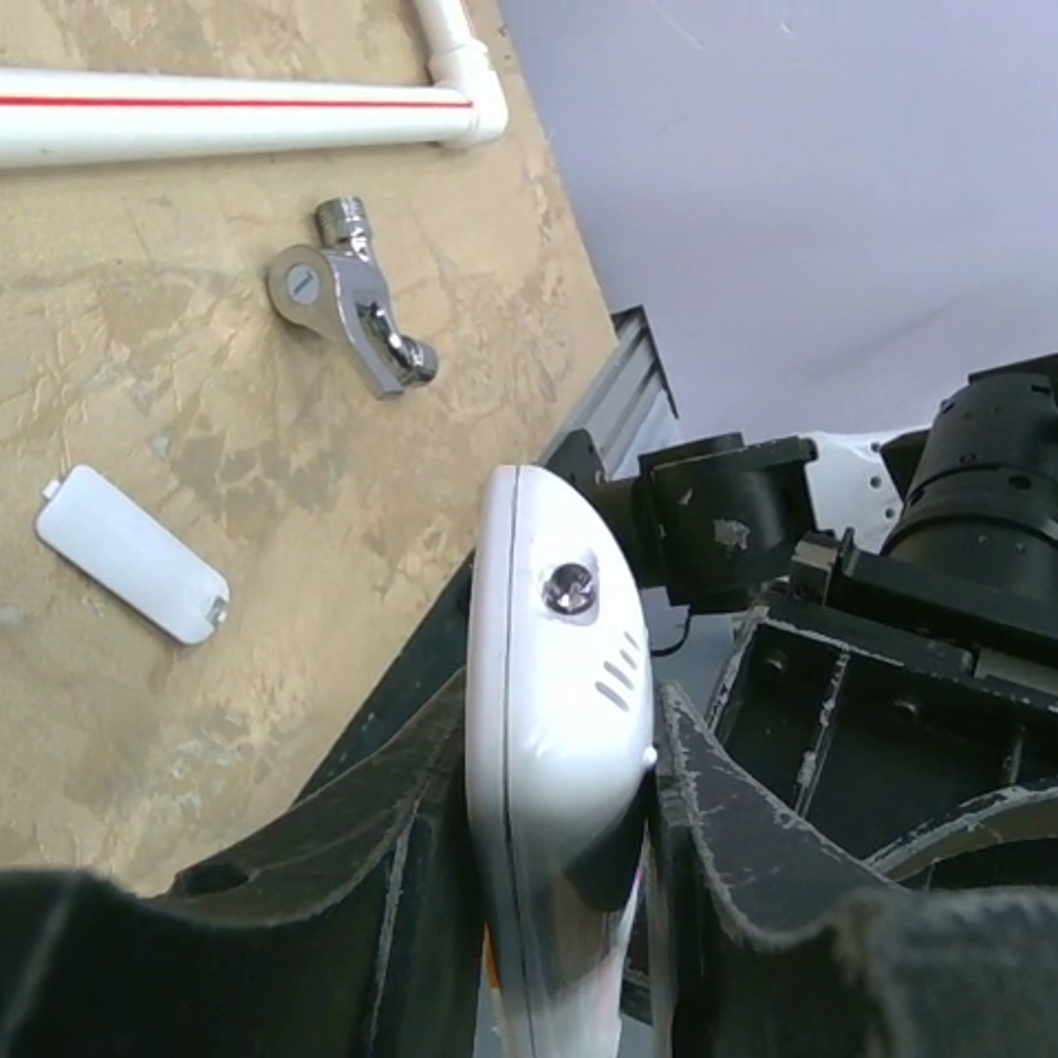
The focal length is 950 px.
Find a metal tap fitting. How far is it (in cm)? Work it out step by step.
Pixel: (349, 294)
Edges: (314, 246), (386, 395)
Size in the image = √((386 - 314)² + (395 - 246)²) = 165 px
True size ≈ 6.1 cm
Depth = focal length × true size / size in the image = 950 × 6.1 / 165 = 35.1 cm
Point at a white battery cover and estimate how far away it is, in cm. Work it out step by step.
Pixel: (131, 556)
Edges: (48, 489), (216, 624)
Size in the image = √((216 - 48)² + (624 - 489)²) = 216 px
True size ≈ 6.2 cm
Depth = focal length × true size / size in the image = 950 × 6.2 / 216 = 27.3 cm
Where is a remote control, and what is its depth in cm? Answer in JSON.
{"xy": [558, 662], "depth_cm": 9.4}
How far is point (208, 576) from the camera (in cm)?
29.7
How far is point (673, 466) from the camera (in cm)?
45.9
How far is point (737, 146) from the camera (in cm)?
68.7
